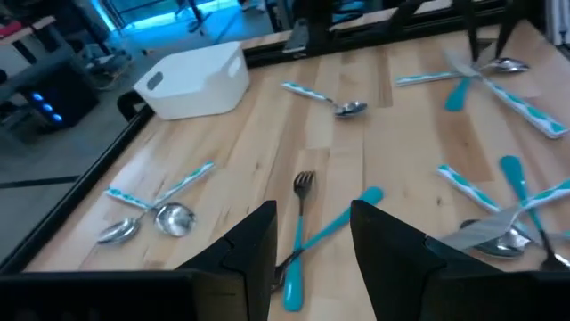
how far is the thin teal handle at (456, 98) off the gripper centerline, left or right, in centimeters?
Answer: Right: 21.9 cm
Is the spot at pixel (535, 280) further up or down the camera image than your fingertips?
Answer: Down
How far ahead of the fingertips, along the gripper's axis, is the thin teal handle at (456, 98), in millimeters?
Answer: Approximately 303 mm
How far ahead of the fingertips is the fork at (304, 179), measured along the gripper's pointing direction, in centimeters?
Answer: Approximately 23.2 cm
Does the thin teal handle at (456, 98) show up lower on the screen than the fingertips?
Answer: No
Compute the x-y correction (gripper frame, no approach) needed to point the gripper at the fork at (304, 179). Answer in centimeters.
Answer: Right: 0.9 cm, down: 8.5 cm
